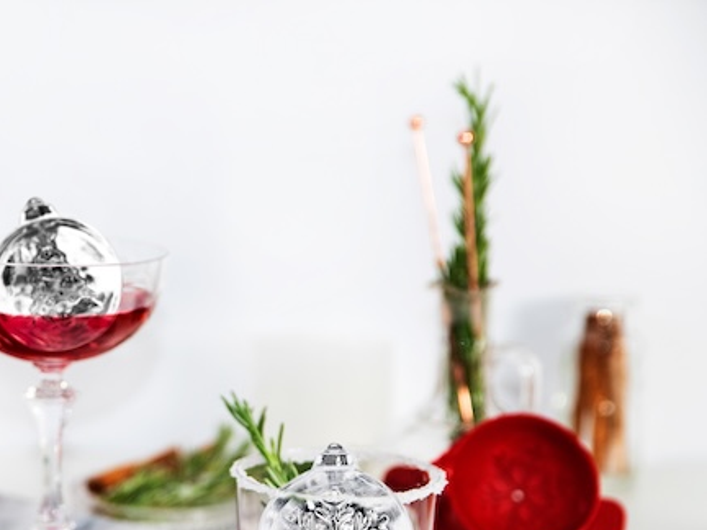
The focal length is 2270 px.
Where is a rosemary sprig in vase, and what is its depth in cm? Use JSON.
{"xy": [463, 262], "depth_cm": 119.9}
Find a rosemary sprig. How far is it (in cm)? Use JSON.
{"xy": [478, 190], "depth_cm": 119.7}
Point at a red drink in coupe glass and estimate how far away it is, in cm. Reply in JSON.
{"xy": [53, 339], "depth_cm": 104.2}
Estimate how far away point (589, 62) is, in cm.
135.6
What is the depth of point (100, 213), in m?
1.353
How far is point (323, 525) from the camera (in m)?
0.963
